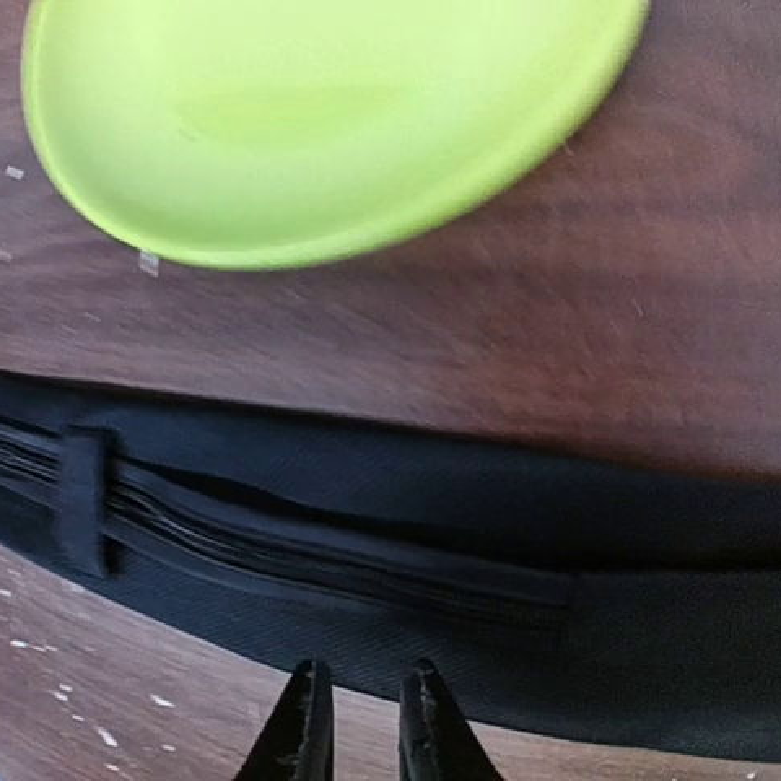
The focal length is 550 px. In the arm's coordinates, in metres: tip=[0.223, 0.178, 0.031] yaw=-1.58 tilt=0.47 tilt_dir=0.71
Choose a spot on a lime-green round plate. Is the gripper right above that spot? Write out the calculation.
Lime-green round plate: pixel (226, 134)
Spot straight below the gripper: (395, 632)
Gap right in the picture: about -0.036 m
Gap up in the picture: about 0.110 m
Picture right, in the arm's axes = (cos(yaw), sin(yaw)) = (cos(-1.58), sin(-1.58)) = (-0.009, -1.000)
Picture up, in the arm's axes = (-sin(yaw), cos(yaw)) = (1.000, -0.009)
Move = gap right * picture right + gap up * picture up = -0.036 * (-0.009, -1.000) + 0.110 * (1.000, -0.009) = (0.110, 0.035) m
Goal = tip + move = (0.223, 0.178) + (0.110, 0.035) = (0.333, 0.213) m
Distance to move = sqrt(0.110^2 + 0.035^2) = 0.115 m
Lined up (within 0.02 m)? 0.115 >= 0.02, so no
